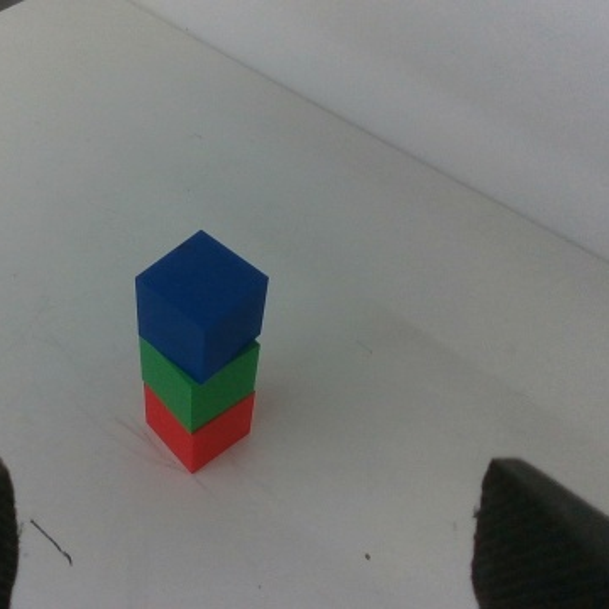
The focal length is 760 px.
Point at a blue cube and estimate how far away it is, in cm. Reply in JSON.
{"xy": [200, 290], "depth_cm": 38.7}
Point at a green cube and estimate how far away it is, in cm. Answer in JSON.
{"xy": [197, 403], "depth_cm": 43.2}
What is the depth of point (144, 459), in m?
0.492
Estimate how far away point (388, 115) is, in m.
0.708
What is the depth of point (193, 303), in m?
0.382
